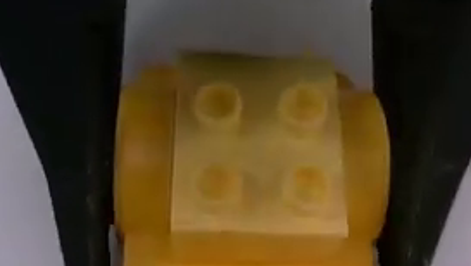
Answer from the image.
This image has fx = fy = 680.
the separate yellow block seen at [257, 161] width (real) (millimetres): 32
